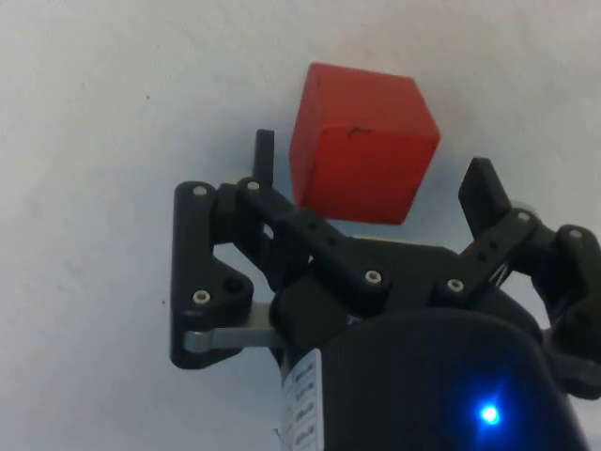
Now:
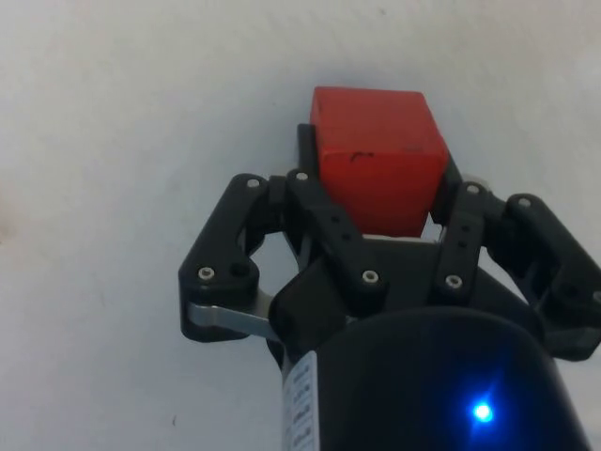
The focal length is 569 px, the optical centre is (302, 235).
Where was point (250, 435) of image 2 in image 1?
out of view
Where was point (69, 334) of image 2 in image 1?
out of view
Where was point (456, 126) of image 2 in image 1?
hidden
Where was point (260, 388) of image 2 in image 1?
[193, 427]
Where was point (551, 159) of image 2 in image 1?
[508, 145]
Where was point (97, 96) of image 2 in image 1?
out of view
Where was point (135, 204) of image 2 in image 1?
out of view
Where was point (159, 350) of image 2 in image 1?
[62, 399]
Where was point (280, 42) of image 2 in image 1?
[136, 15]
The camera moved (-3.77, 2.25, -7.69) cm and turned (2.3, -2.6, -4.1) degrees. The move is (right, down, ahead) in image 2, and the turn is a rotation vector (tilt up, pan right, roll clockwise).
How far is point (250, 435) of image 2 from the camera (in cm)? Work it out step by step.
Same point in image 1: out of view, so can't triangulate
Depth ≈ 57.2 cm
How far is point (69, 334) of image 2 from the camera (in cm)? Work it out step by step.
Same point in image 1: out of view, so can't triangulate
Depth ≈ 46.8 cm
